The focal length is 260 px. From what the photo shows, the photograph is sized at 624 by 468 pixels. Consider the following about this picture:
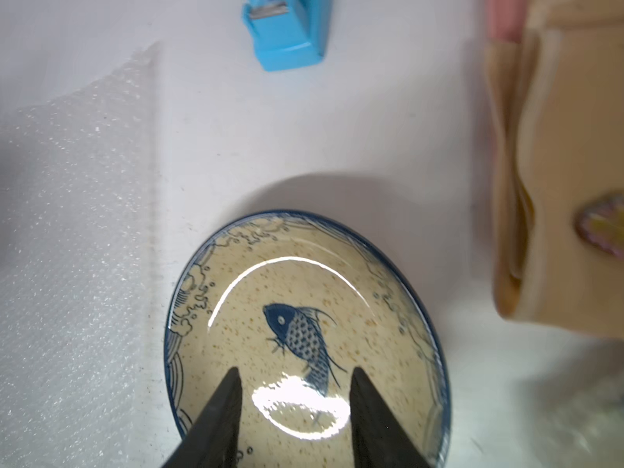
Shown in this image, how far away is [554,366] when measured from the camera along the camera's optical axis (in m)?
0.145

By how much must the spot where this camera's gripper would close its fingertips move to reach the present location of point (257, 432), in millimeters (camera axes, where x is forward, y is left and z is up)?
(88, 33, -80)

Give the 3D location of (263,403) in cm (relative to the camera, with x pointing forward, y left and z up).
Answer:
(18.4, 3.5, -11.2)

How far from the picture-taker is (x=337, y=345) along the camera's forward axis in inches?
6.73

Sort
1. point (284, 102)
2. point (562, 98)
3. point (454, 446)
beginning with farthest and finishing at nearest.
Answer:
point (284, 102) > point (454, 446) > point (562, 98)

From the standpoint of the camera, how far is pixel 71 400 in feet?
0.851

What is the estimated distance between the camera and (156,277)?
22.8 cm

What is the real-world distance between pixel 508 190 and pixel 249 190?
0.527 feet

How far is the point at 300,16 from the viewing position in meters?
0.158

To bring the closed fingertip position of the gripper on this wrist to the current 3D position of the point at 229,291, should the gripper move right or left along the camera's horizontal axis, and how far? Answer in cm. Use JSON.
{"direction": "left", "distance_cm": 5.6}

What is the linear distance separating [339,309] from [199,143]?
0.559 feet

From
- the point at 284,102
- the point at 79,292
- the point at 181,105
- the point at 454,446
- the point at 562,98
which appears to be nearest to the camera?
the point at 562,98

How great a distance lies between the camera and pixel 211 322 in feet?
0.637

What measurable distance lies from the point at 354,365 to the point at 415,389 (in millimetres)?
36

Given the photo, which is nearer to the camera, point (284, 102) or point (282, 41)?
point (282, 41)

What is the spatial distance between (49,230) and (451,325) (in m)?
0.408

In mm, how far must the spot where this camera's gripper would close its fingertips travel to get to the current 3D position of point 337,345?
80

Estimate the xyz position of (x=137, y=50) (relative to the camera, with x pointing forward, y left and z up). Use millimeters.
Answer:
(247, 174, 170)

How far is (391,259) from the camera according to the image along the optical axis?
0.554 ft

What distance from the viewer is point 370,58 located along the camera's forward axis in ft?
0.577

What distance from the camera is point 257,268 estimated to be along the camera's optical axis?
0.610 ft

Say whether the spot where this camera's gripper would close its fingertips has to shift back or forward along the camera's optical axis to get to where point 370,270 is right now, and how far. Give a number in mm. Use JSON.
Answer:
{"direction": "forward", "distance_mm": 55}

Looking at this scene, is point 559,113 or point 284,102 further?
point 284,102

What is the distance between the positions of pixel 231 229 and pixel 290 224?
39 millimetres

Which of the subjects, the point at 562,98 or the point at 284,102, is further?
the point at 284,102

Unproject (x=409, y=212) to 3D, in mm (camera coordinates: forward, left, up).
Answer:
(167, -59, 12)

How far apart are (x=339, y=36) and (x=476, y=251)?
0.159 m
